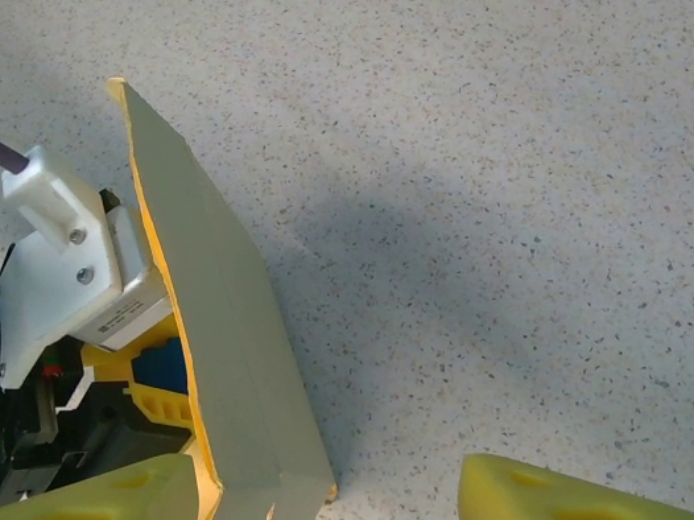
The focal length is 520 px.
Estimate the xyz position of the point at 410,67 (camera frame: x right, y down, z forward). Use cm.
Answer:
(5.0, -15.1, 41.7)

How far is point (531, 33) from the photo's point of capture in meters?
0.420

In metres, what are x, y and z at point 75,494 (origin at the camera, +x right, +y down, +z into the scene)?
(-0.040, 0.034, 0.071)

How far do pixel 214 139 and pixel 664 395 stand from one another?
0.347m

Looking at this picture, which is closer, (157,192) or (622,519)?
(622,519)

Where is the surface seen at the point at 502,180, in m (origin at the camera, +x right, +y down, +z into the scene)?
(0.106, -0.054, 0.362)

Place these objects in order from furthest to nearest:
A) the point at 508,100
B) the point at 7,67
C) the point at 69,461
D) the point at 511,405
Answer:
1. the point at 7,67
2. the point at 508,100
3. the point at 511,405
4. the point at 69,461

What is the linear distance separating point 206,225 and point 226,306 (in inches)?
1.48

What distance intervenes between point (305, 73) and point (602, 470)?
1.143 ft

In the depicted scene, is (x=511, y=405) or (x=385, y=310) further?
(x=385, y=310)

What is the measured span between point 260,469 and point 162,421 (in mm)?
89

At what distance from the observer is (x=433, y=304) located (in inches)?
12.86

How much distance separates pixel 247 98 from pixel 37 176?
26.9 cm

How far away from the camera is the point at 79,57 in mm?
465

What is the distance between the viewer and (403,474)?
0.283 metres

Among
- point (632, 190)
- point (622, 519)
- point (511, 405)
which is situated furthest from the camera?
point (632, 190)

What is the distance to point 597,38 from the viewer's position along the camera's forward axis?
41.0cm

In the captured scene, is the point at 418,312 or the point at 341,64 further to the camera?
the point at 341,64

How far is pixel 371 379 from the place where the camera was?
1.014 feet

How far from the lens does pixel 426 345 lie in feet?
1.034

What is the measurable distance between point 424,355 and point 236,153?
20.9cm

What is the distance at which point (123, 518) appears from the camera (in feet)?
0.213

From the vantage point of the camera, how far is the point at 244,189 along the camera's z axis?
38.1 centimetres
